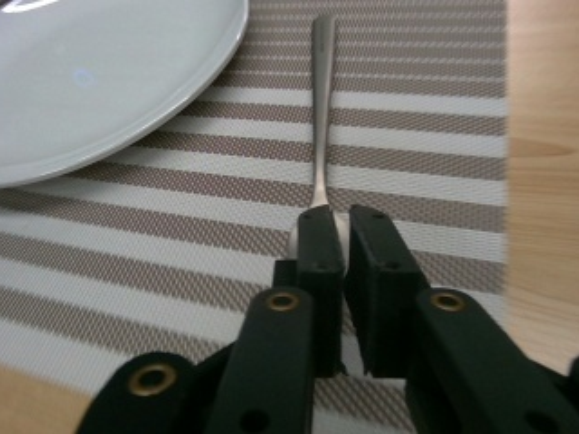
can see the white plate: Yes.
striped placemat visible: Yes.
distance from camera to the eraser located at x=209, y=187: Can't see any eraser.
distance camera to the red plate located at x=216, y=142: Not in the image.
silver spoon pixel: x=319, y=109
